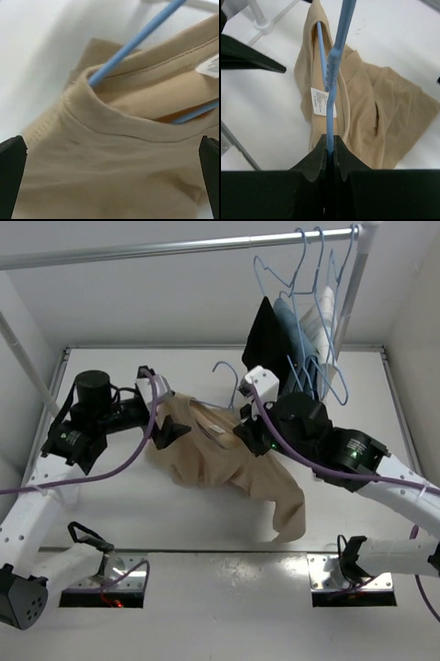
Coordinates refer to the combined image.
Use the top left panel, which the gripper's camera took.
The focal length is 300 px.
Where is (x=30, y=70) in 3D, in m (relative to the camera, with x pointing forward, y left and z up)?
(0.559, 0.143, 0.071)

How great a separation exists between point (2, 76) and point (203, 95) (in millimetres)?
469

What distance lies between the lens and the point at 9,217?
134 millimetres

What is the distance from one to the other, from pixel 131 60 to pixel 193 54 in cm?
4.0

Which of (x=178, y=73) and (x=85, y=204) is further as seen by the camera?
(x=85, y=204)

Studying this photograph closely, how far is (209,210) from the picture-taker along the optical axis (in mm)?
401

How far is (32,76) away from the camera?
0.553 meters

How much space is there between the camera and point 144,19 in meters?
0.551

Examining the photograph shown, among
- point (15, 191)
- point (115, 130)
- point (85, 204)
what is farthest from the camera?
point (85, 204)

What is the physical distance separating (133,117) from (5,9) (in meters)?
0.570

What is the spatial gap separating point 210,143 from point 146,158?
0.075 m

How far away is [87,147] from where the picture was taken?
0.552ft

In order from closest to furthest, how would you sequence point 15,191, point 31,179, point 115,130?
point 15,191
point 115,130
point 31,179

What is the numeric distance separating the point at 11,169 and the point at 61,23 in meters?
0.497

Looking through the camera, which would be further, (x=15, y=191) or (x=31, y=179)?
(x=31, y=179)

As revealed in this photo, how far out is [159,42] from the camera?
0.526 m

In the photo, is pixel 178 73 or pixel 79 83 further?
pixel 178 73

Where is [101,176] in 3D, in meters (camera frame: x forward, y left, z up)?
(0.212, 0.005, -0.047)

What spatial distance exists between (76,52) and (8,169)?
0.442 meters

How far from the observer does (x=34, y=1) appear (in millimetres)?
630

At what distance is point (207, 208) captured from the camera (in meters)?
0.401

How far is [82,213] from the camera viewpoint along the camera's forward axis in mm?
229

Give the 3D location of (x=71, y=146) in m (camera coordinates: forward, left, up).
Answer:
(0.167, 0.021, -0.020)
